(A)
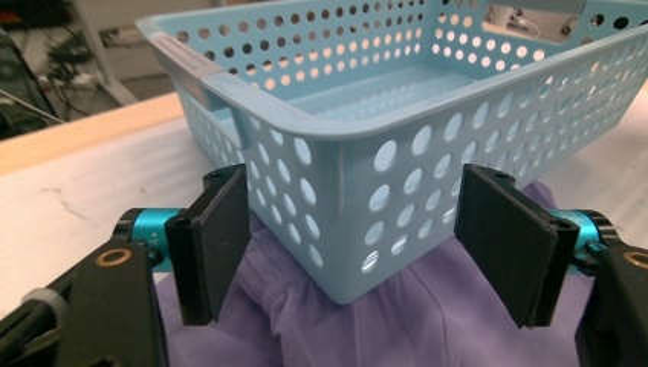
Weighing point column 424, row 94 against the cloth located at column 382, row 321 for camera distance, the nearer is the cloth located at column 382, row 321.
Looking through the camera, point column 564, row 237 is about 7cm away.
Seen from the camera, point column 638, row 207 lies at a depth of 24cm.
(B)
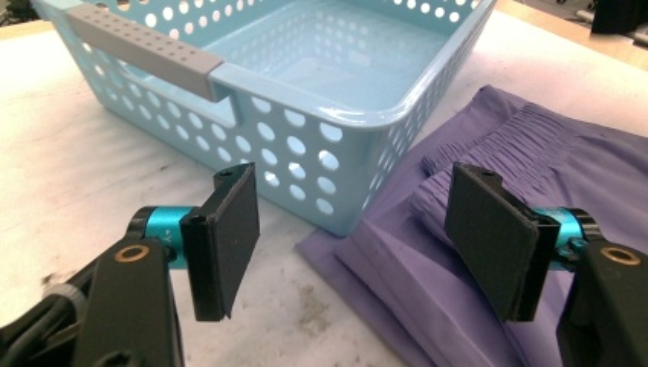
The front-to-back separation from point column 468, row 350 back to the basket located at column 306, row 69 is 16cm.
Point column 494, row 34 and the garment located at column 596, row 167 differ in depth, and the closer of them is the garment located at column 596, row 167.
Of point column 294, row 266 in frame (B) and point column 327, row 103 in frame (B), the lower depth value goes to point column 327, row 103 in frame (B).
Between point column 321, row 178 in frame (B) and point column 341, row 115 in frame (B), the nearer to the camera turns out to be point column 341, row 115 in frame (B).
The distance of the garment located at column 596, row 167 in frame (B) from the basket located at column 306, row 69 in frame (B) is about 21cm.
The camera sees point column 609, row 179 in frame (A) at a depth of 26cm.
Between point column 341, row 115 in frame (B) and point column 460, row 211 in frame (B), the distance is 5cm.
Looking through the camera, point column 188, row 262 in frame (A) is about 7cm away.
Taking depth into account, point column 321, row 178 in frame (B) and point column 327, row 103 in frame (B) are 5cm apart.
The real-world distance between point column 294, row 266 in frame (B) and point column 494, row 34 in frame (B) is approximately 36cm.
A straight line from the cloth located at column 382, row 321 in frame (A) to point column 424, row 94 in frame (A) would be 25cm long.
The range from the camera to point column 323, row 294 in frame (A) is 15cm.
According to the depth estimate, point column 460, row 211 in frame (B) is 10cm from the camera.
